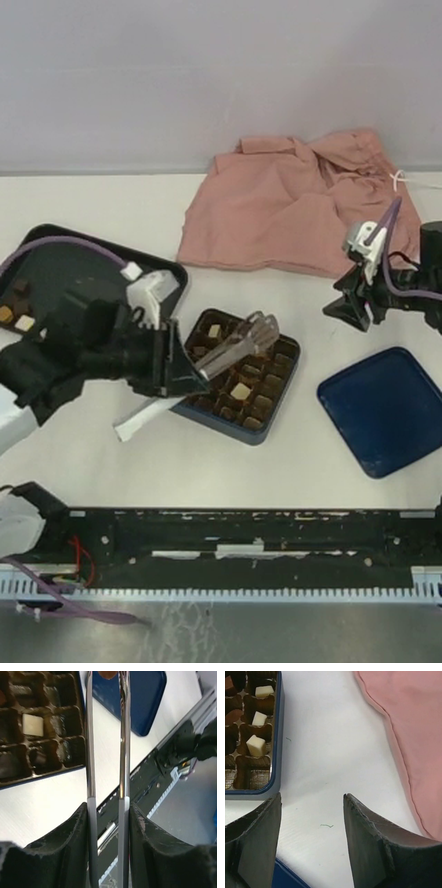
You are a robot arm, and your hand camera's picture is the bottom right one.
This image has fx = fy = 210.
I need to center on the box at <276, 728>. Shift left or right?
left
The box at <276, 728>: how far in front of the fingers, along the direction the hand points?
124mm
